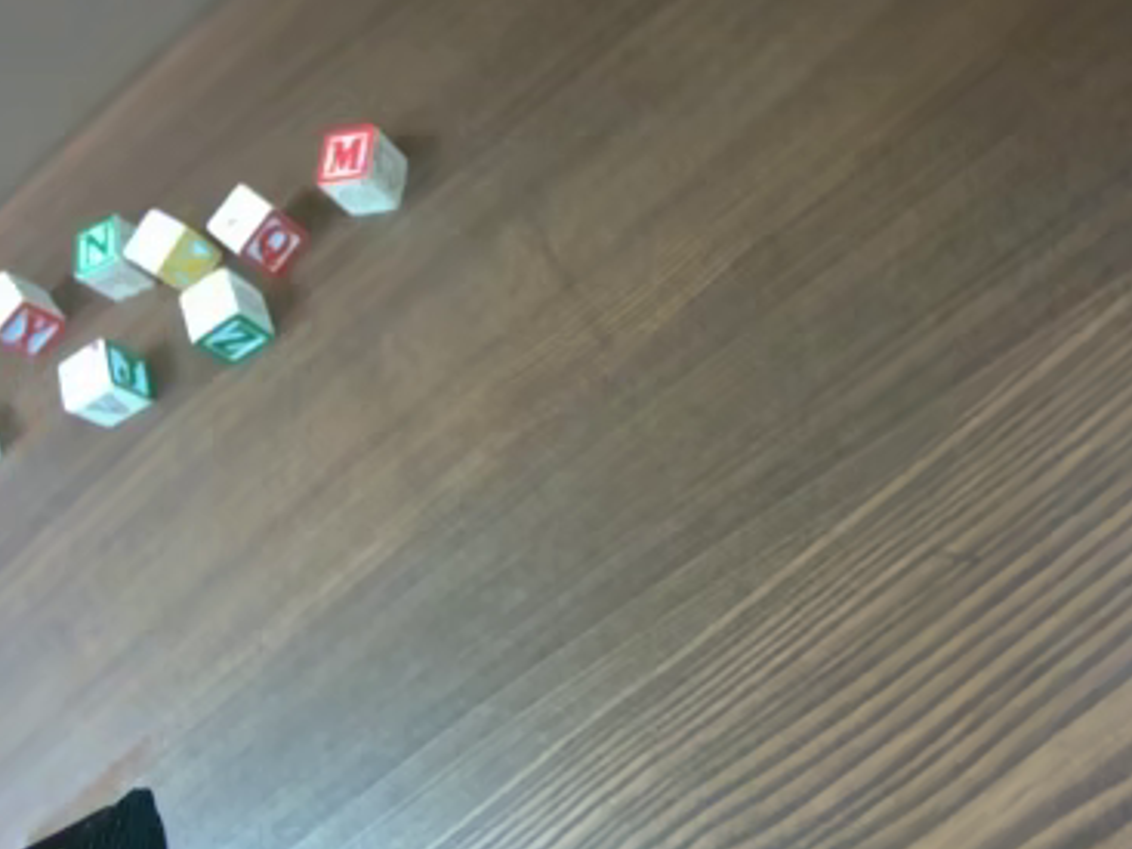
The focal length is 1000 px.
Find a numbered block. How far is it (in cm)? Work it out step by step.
Location: (365, 168)
Edge pixels: (362, 125), (362, 214)
Apparent size = 214 - 125 = 89 px
Real size: about 4.3 cm
Distance from the camera = focal length * real size / apparent size = 1000 * 4.3 / 89 = 48.3 cm
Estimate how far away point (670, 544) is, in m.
0.408
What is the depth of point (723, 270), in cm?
43.6
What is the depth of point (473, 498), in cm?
44.4
